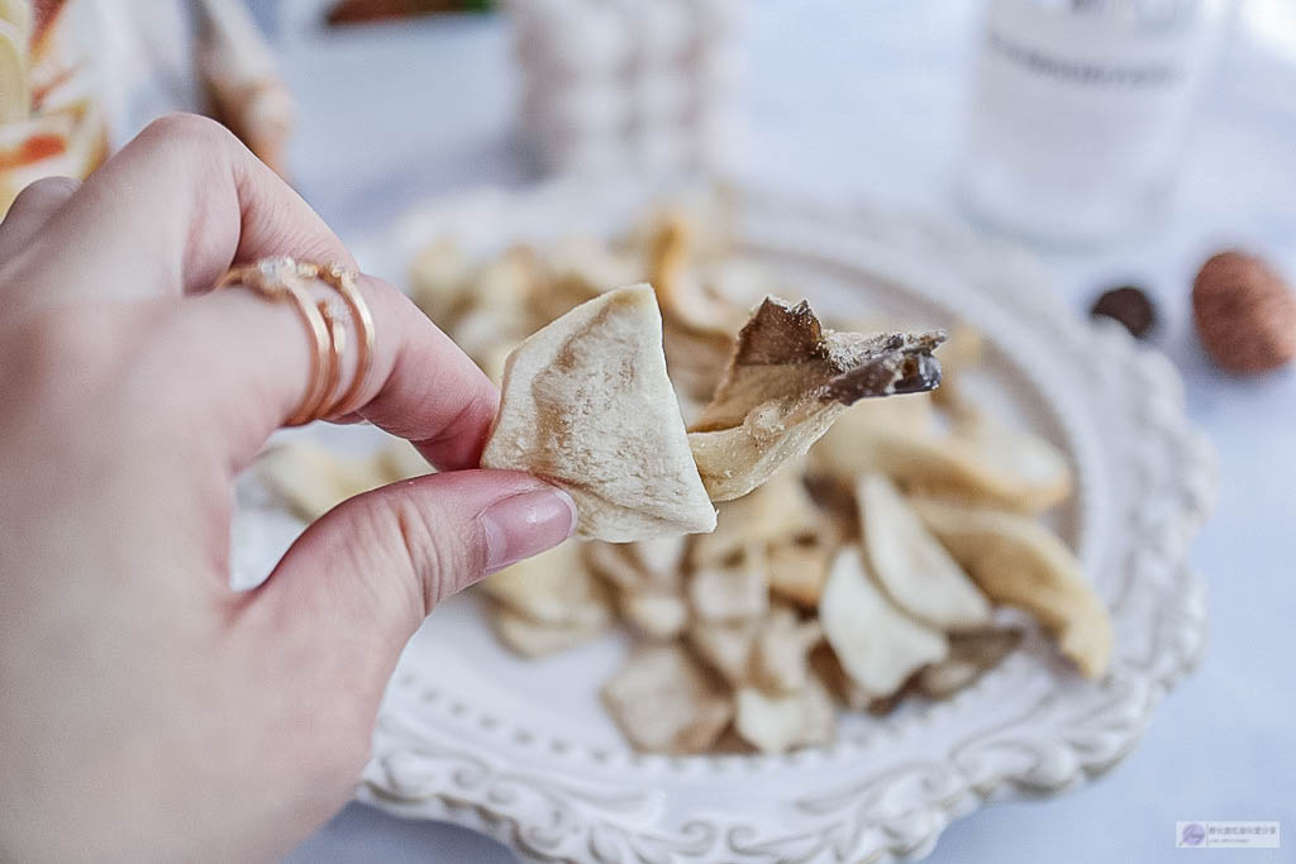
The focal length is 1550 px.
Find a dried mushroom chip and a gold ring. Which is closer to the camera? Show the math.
Dried mushroom chip: pixel (953, 463), depth ≈ 32.6 cm
Gold ring: pixel (317, 328), depth ≈ 19.3 cm
Depths: 19.3 < 32.6
Closer to the camera: gold ring
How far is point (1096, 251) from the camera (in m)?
0.448
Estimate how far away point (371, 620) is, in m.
0.197
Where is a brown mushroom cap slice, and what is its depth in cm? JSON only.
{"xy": [603, 420], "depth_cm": 21.0}
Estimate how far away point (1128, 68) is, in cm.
40.1
